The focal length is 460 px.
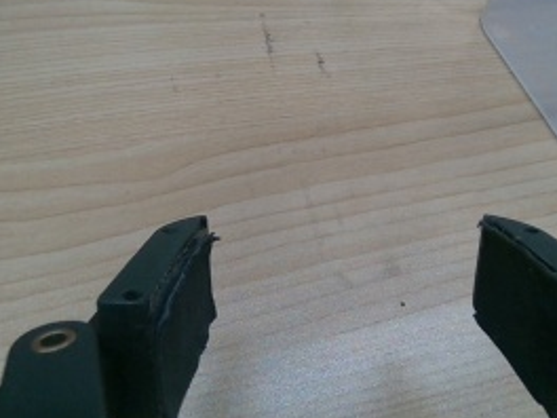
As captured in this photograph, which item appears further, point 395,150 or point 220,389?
point 395,150

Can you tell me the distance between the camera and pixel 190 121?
19.2 centimetres

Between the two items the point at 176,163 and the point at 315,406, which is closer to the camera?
the point at 315,406

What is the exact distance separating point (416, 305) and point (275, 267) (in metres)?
0.049

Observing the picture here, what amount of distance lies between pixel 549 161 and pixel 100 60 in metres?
0.200

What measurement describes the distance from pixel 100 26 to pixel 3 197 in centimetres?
10.2

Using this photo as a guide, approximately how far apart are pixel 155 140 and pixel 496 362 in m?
0.147

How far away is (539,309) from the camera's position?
7.8cm

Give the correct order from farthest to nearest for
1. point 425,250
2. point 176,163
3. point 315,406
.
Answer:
point 176,163
point 425,250
point 315,406

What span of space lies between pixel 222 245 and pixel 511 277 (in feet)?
0.322

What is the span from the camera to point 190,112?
195 mm

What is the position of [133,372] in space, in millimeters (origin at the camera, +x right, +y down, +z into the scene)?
(-22, 25, 69)

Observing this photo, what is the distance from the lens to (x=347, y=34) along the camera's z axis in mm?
227

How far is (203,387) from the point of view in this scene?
5.25 inches

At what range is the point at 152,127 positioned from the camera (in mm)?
190

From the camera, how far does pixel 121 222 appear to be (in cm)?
16.4

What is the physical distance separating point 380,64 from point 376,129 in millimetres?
43

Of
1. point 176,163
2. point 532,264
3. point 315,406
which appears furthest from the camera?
point 176,163

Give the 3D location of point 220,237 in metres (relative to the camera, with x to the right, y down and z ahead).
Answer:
(-0.020, 0.010, 0.162)

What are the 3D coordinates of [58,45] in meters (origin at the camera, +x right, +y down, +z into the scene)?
(-0.102, -0.076, 0.217)

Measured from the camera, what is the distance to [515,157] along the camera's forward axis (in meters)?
0.185

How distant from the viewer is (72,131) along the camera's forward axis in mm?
188

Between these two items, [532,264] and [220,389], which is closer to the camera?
[532,264]
